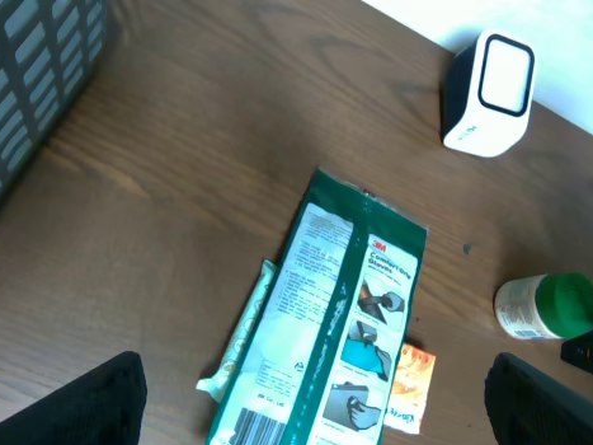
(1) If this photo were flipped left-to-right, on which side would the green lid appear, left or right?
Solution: Left.
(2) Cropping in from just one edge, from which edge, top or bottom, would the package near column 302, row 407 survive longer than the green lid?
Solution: Top.
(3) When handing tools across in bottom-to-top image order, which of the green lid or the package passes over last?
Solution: The green lid.
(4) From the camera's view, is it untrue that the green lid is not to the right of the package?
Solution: Yes.
